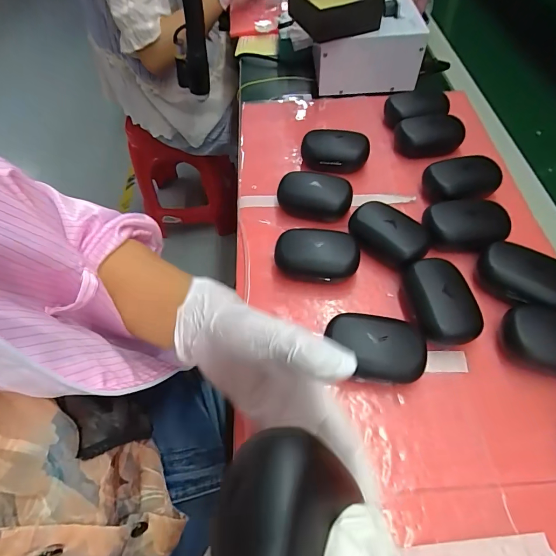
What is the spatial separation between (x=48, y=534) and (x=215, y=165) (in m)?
1.500

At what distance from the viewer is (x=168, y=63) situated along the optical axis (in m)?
0.762

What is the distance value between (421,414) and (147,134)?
1.090 m

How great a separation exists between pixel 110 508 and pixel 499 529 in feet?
0.860

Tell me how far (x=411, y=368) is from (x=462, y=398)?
0.060 meters

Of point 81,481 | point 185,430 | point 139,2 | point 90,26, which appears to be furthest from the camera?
point 90,26

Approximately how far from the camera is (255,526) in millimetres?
113

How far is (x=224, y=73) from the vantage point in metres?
0.944

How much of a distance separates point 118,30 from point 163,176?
3.037 ft

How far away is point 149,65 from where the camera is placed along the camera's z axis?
80.4cm

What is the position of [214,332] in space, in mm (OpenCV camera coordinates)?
(-40, 34, 216)

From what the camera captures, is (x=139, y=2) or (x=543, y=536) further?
(x=139, y=2)

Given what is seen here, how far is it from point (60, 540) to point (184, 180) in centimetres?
160.2

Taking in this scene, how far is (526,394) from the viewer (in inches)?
11.85

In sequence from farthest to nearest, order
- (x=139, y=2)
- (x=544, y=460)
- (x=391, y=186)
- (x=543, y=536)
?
(x=139, y=2) > (x=391, y=186) > (x=544, y=460) > (x=543, y=536)

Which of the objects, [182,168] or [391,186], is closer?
[391,186]

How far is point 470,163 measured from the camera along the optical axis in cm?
40.2

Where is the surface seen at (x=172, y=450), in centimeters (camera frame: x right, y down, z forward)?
(-9.9, 16.2, 32.8)

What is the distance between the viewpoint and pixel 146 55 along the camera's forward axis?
772 mm

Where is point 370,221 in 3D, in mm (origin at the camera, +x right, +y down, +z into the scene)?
(97, -59, 365)

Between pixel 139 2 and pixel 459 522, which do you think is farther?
pixel 139 2

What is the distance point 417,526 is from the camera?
0.252m

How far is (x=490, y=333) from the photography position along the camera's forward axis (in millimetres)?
332
